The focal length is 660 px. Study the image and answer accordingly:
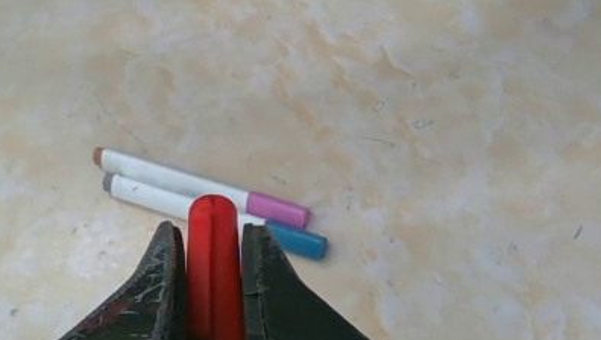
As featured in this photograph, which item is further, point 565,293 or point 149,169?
point 149,169

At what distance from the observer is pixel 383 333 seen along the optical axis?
0.300 metres

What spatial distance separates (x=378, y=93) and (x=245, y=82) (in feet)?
0.249

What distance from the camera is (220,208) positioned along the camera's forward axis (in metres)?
0.138

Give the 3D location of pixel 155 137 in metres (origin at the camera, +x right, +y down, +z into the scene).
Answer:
(-0.082, -0.018, 0.363)

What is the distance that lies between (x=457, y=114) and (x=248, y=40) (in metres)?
0.130

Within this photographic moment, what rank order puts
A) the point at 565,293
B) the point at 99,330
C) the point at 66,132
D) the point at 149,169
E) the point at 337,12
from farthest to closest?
1. the point at 337,12
2. the point at 66,132
3. the point at 149,169
4. the point at 565,293
5. the point at 99,330

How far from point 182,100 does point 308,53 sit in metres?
0.078

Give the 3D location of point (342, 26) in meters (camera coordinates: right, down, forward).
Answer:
(0.024, -0.085, 0.390)

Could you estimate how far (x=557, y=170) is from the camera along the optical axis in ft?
1.089

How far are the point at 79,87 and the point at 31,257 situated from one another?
109 millimetres

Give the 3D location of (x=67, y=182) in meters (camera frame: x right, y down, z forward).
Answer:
(-0.129, 0.007, 0.354)

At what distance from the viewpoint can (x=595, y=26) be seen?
14.67 inches

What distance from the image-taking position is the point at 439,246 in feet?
1.043

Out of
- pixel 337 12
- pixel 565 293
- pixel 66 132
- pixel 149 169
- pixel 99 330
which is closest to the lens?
pixel 99 330

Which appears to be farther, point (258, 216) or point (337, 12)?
point (337, 12)

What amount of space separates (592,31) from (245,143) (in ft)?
0.658

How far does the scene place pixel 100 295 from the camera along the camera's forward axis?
0.320 metres

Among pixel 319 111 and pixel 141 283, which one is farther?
pixel 319 111

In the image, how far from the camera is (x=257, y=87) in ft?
1.226

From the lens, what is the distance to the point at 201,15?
40.5cm

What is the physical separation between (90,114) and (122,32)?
6.2 cm

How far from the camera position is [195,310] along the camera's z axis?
117mm
